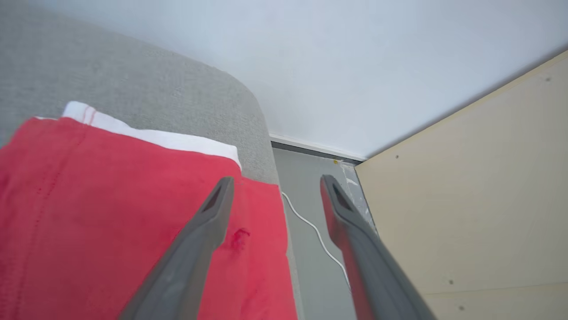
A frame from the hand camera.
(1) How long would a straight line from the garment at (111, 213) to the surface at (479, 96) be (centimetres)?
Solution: 96.7 cm
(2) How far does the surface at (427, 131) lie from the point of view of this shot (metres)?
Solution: 0.776 m
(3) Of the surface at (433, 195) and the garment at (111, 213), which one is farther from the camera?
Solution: The surface at (433, 195)
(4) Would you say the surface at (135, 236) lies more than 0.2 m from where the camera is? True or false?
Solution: False
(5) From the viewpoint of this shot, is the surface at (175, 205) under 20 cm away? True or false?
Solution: True
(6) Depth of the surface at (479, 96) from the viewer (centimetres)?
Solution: 67.9 cm
